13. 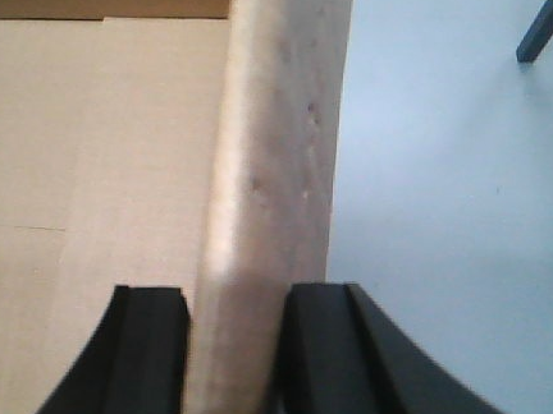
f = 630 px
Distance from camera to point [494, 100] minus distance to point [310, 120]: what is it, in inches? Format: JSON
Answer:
{"value_in": 48.2}
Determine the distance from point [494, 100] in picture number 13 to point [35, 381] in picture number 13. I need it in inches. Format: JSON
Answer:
{"value_in": 48.7}
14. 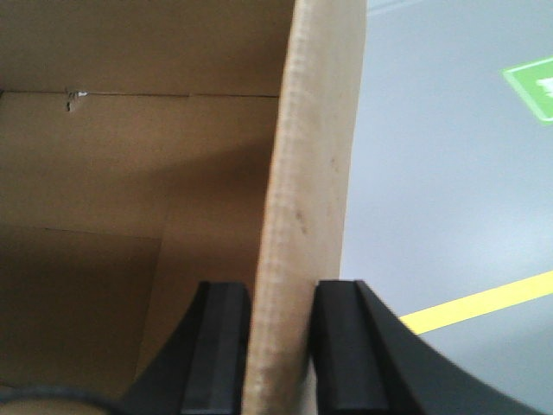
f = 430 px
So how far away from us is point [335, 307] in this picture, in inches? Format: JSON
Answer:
{"value_in": 3.8}
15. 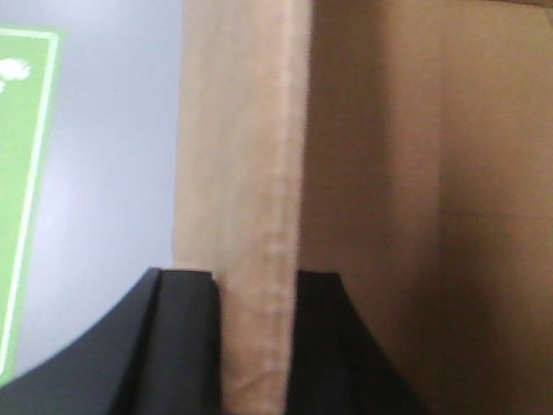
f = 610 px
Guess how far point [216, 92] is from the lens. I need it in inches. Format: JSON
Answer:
{"value_in": 5.7}
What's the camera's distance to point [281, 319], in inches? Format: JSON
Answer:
{"value_in": 3.5}
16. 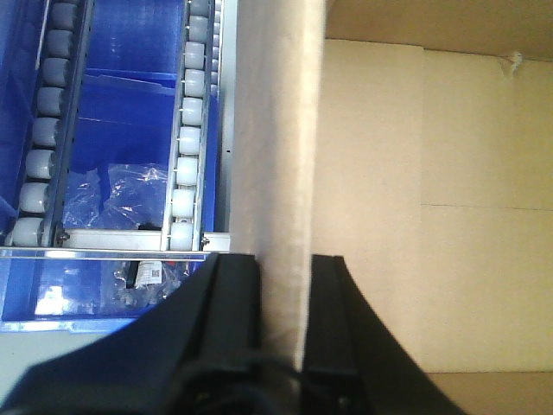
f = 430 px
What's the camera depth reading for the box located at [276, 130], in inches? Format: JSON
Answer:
{"value_in": 3.8}
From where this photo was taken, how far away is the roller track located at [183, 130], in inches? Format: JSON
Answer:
{"value_in": 19.0}
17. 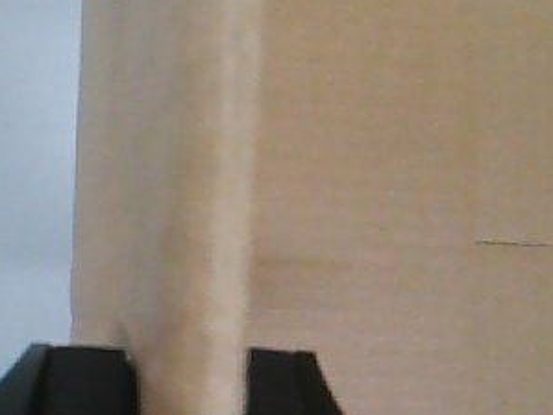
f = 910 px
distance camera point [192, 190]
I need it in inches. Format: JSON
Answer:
{"value_in": 3.4}
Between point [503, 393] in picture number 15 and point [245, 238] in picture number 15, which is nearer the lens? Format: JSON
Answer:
{"value": "point [245, 238] in picture number 15"}
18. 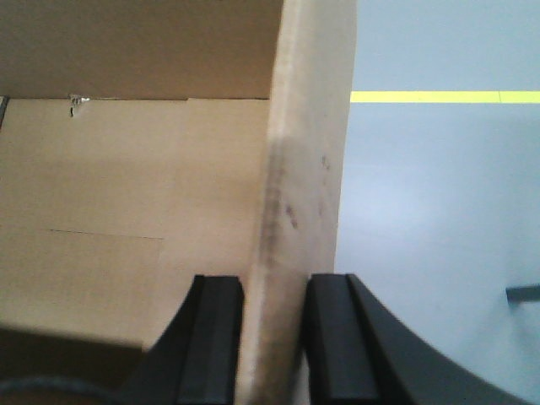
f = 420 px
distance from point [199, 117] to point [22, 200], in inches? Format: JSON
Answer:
{"value_in": 7.1}
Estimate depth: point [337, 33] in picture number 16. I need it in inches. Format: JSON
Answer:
{"value_in": 13.2}
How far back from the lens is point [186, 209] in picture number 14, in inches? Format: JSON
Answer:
{"value_in": 14.4}
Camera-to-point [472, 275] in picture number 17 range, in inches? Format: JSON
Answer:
{"value_in": 13.9}
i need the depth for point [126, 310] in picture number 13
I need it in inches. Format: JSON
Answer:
{"value_in": 4.1}
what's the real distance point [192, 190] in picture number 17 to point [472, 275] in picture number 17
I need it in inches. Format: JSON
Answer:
{"value_in": 11.0}
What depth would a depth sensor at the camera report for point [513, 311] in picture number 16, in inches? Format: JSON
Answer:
{"value_in": 13.4}
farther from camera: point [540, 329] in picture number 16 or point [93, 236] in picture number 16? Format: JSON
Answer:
{"value": "point [93, 236] in picture number 16"}
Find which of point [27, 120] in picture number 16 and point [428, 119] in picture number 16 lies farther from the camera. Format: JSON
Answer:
{"value": "point [27, 120] in picture number 16"}
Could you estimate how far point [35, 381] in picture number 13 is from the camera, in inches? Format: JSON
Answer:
{"value_in": 12.4}
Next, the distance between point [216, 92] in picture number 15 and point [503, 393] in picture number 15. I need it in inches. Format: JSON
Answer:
{"value_in": 10.7}
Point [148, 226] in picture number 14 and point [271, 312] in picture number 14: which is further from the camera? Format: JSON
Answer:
{"value": "point [148, 226] in picture number 14"}
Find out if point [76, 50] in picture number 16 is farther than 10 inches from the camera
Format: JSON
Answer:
{"value": true}
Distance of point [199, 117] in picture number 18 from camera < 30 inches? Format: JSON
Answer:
{"value": true}
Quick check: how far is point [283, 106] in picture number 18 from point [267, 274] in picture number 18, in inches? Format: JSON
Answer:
{"value_in": 1.4}
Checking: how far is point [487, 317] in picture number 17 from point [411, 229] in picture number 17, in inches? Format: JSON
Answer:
{"value_in": 1.7}
